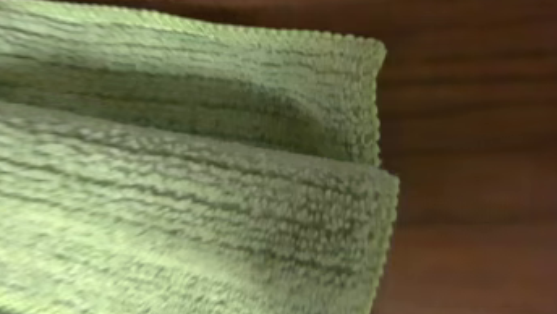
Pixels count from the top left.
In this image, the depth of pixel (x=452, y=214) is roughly 0.138 m.
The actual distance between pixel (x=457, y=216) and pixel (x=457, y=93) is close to 0.031 m.
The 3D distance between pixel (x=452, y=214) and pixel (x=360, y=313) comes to 0.037 m.
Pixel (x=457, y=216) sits 0.138 m from the camera.
